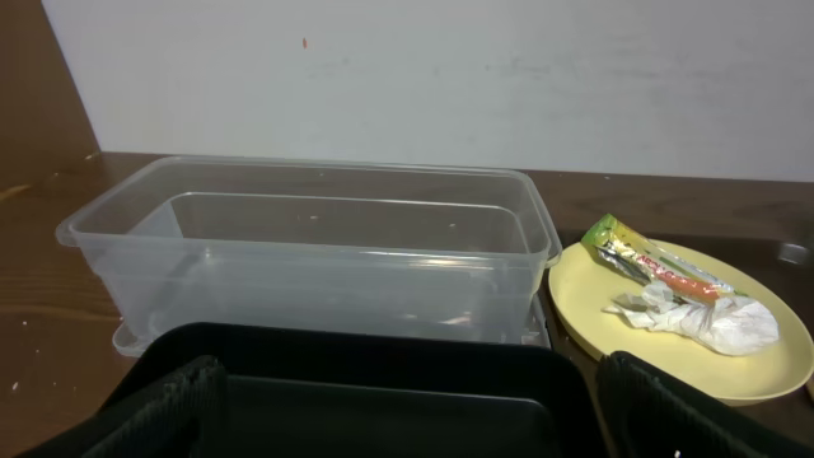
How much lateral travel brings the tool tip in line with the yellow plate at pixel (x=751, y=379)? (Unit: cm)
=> 23.8 cm to the right
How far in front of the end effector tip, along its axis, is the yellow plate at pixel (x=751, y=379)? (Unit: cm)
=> 14.0 cm
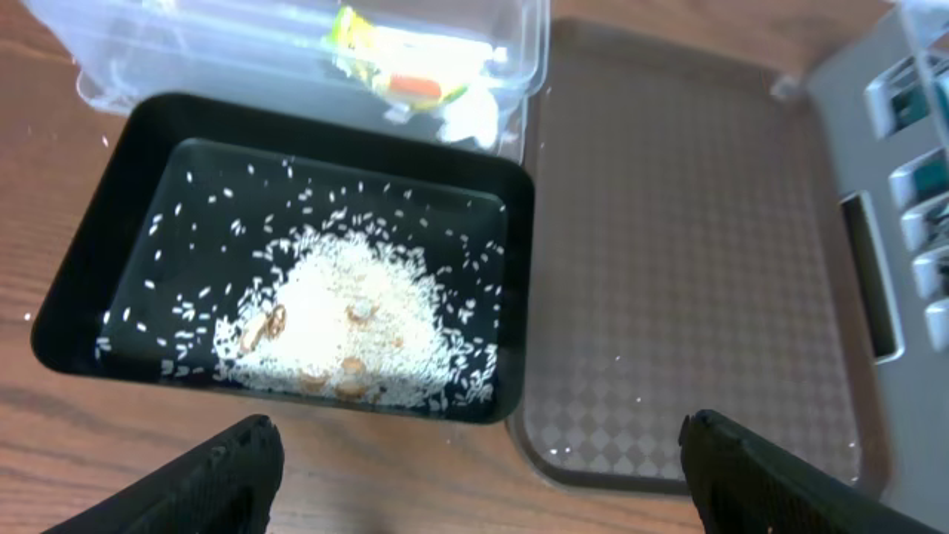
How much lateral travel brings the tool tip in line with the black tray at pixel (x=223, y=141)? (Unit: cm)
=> 18.6 cm to the left
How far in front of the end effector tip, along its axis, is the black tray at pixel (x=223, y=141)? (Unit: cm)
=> 28.2 cm
